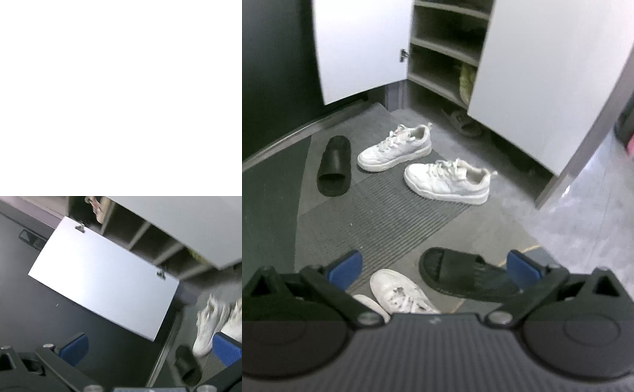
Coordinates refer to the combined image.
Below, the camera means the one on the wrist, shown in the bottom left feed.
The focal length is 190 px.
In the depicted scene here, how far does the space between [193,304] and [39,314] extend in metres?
0.925

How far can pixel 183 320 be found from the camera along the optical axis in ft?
3.803

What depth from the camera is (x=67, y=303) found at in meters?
1.135

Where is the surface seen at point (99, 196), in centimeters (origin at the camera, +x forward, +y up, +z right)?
(73.7, 40.3, -9.9)

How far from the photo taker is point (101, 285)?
0.984 metres

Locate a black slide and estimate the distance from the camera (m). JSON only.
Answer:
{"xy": [187, 365], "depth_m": 0.828}

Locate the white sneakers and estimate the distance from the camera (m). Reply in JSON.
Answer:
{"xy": [236, 320], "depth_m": 0.623}

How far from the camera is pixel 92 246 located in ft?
3.237

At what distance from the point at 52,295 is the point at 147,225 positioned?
27.16 inches

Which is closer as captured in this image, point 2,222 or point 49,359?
point 49,359

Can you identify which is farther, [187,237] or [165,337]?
[165,337]

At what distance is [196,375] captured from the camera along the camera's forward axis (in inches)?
30.29

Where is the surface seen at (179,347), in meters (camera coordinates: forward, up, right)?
(1.025, -0.305, 0.322)

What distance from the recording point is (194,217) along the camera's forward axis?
55.1 cm

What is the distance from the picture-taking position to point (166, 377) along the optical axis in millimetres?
1010

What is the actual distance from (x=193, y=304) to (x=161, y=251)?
0.367 m

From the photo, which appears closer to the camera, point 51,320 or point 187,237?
point 187,237

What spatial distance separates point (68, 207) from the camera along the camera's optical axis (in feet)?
2.980

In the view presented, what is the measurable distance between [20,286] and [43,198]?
54.0 centimetres
